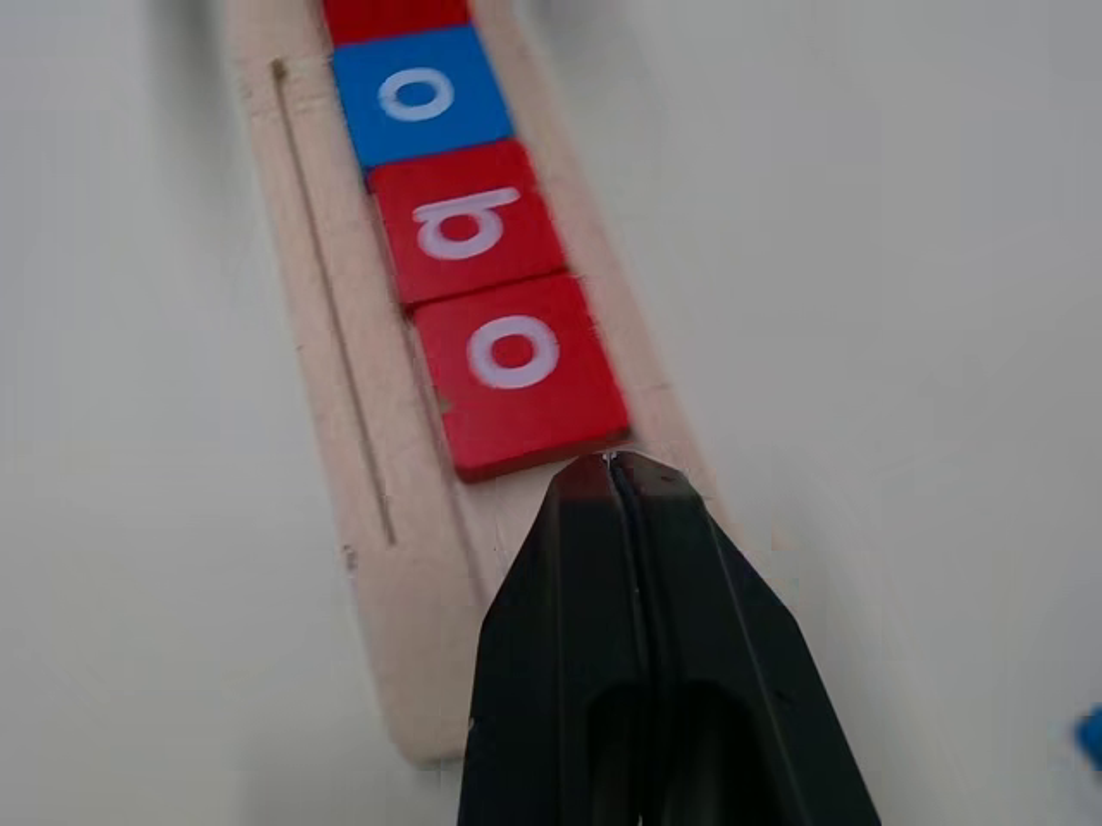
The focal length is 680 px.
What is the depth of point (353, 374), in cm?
11.5
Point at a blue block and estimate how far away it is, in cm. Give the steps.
Pixel: (419, 93)
Endpoints: (344, 111), (494, 75)
Apparent span = √((494 - 344)² + (111 - 75)²) = 154 px
True span ≈ 3.1 cm
Distance from the camera = focal length × true span / apparent span = 680 × 3.1 / 154 = 13.7 cm
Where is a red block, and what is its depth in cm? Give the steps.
Pixel: (519, 365)
Endpoints: (498, 290), (547, 462)
Apparent span = √((547 - 498)² + (462 - 290)²) = 179 px
True span ≈ 3.2 cm
Distance from the camera = focal length × true span / apparent span = 680 × 3.2 / 179 = 12.2 cm
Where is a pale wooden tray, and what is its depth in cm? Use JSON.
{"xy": [431, 541], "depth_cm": 10.7}
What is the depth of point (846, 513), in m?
0.118
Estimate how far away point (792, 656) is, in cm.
6.3
